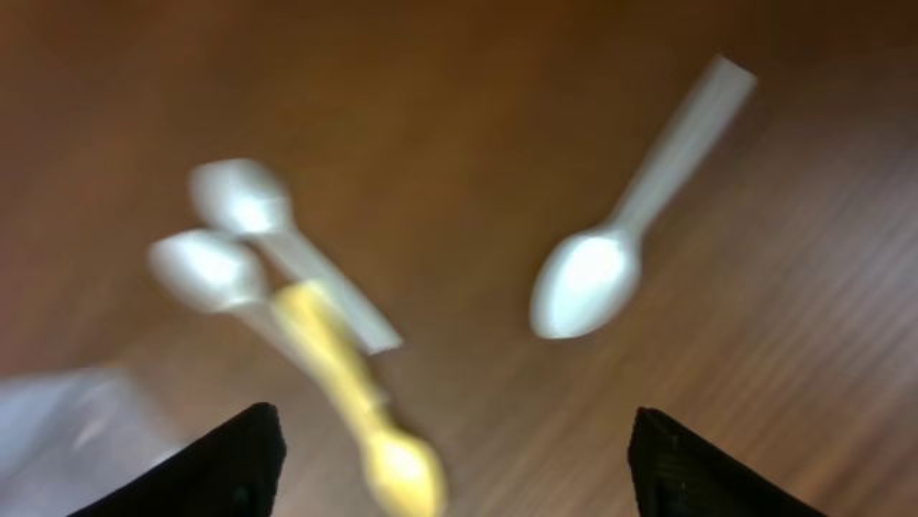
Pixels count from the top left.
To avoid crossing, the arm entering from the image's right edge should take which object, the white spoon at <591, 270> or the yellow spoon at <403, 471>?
the white spoon
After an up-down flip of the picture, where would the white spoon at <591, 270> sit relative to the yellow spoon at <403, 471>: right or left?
right
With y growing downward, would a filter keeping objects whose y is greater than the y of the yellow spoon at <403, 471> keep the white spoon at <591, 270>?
no
